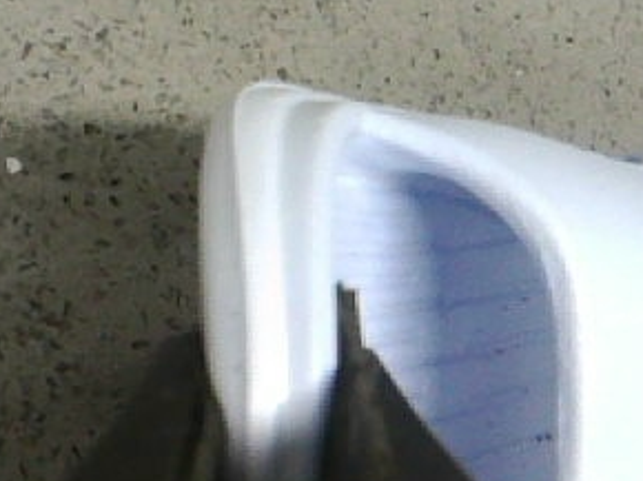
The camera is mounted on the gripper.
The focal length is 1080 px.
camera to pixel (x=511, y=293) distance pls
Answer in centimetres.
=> ~16.7cm
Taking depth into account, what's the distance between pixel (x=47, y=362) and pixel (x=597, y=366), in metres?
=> ~0.095m
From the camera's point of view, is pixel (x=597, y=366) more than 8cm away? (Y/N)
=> Y
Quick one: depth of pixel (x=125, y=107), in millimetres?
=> ~211mm
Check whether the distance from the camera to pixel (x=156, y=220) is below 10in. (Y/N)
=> Y
